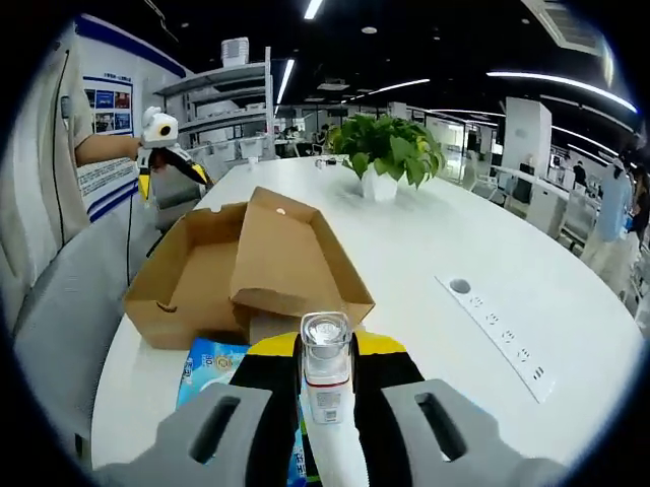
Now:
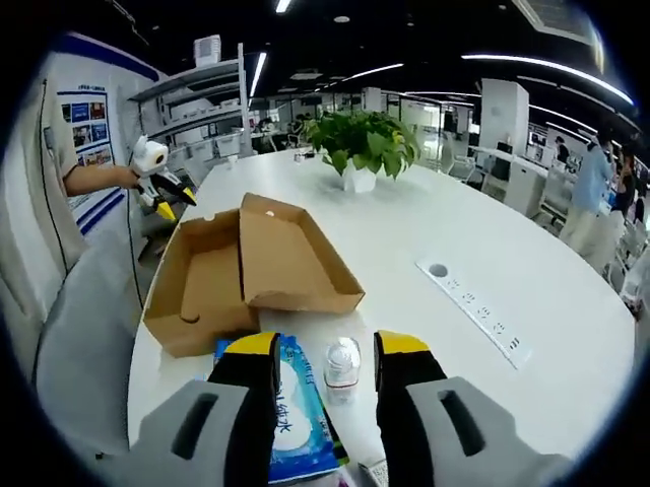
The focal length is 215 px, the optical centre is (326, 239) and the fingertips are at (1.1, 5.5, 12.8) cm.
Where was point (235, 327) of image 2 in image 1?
[216, 324]
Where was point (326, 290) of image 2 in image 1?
[331, 297]
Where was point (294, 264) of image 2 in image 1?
[299, 266]
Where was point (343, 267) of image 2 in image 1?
[354, 274]
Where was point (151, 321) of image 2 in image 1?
[128, 302]
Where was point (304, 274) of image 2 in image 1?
[309, 277]
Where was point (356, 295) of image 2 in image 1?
[365, 305]
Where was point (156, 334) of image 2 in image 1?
[134, 318]
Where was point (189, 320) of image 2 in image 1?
[167, 308]
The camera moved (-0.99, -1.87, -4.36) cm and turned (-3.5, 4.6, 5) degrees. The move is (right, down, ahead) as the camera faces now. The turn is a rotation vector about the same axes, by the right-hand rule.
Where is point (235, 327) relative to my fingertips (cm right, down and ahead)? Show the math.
In image 1: (216, 324)
Lens distortion: large, but it mostly cancels out here
Without the rotation = (216, 324) rotated by (3.5, -4.6, -5) degrees = (204, 323)
Parallax in x = 204 - 235 = -31 px
Pixels from centre = 204 - 326 = -122 px
Depth = (focal length * move right - pixels from centre * move ahead) / parallax = (215 * (-0.99) - (-122) * (-4.36)) / (-31) = (-212.85 - 531.92) / (-31) = -744.77 / (-31) = 24.0 cm
Right of the camera ≈ -11.6 cm
Down from the camera ≈ 11.2 cm
From the fingertips = (right, down, depth) - fingertips = (-11.6, 11.2, 24.0) - (1.1, 5.5, 12.8) = (-12.7, 5.7, 11.2) cm
Between the fingers? no
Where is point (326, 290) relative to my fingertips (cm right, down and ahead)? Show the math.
In image 1: (331, 297)
Lens distortion: small
Without the rotation = (331, 297) rotated by (3.5, -4.6, -5) degrees = (318, 283)
Parallax in x = 318 - 326 = -8 px, too small to triangulate
Estimated depth ≈ 32.5 cm
Right of the camera ≈ 0.1 cm
Down from the camera ≈ 7.9 cm
From the fingertips = (right, down, depth) - fingertips = (0.1, 7.9, 32.5) - (1.1, 5.5, 12.8) = (-1.0, 2.4, 19.7) cm
Between the fingers? no
